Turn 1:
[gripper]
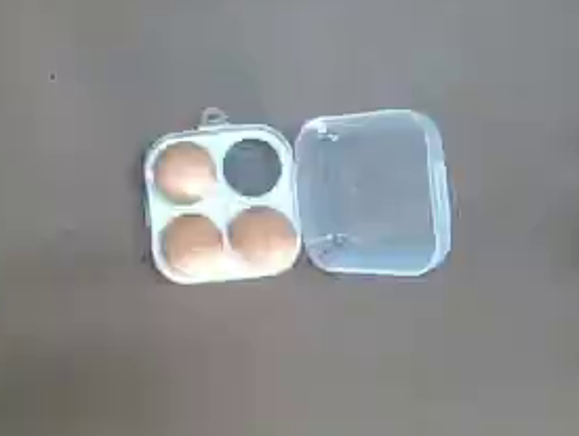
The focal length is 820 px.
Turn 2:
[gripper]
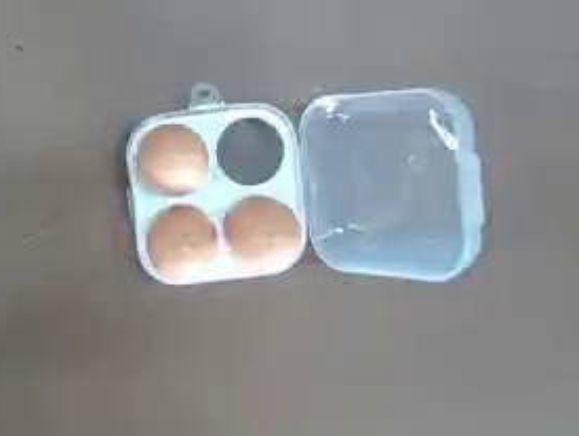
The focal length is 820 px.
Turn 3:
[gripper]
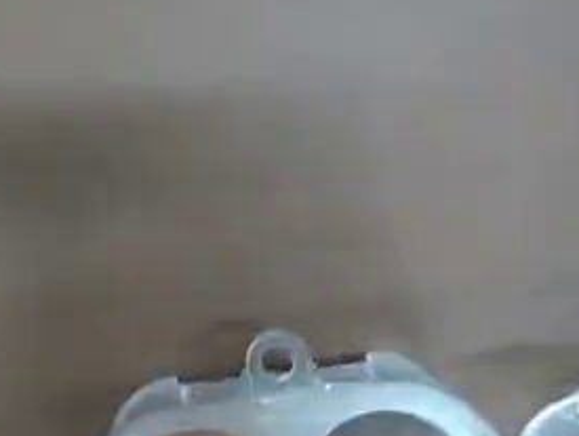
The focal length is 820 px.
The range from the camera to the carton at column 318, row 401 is eight inches.
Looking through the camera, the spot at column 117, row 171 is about nine inches away.
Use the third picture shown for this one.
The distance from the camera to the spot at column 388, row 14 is nine inches.
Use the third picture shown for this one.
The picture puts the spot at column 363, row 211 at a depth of nine inches.
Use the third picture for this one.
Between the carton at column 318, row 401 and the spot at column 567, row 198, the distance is four inches.
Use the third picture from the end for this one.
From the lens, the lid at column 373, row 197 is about twenty-two inches away.
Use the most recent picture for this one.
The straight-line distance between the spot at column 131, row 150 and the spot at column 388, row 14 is three inches.
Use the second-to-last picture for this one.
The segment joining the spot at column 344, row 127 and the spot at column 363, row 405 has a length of eight inches.
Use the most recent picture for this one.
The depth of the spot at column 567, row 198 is nine inches.
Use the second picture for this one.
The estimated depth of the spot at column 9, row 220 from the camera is twenty inches.
